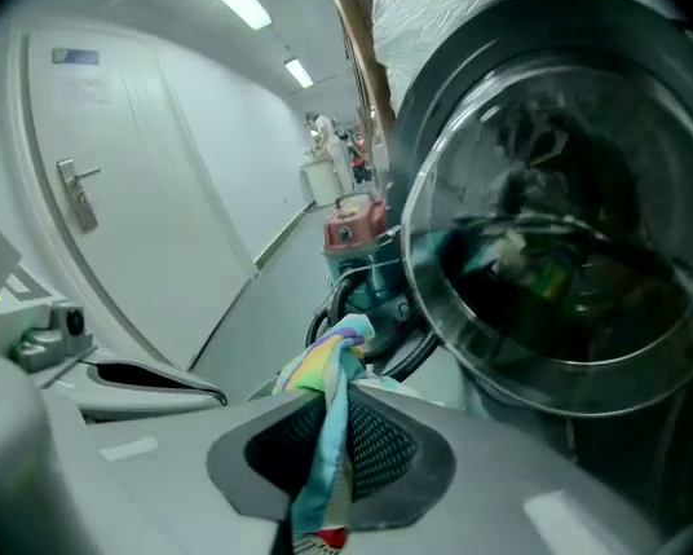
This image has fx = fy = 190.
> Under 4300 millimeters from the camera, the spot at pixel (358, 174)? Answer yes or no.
yes
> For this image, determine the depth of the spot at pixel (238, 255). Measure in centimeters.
Roughly 140.4 centimeters.
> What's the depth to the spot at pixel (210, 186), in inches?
It's about 45.8 inches away.
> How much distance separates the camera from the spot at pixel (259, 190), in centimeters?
The spot at pixel (259, 190) sits about 184.4 centimeters away.
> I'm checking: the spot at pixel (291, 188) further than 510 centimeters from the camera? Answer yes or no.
no
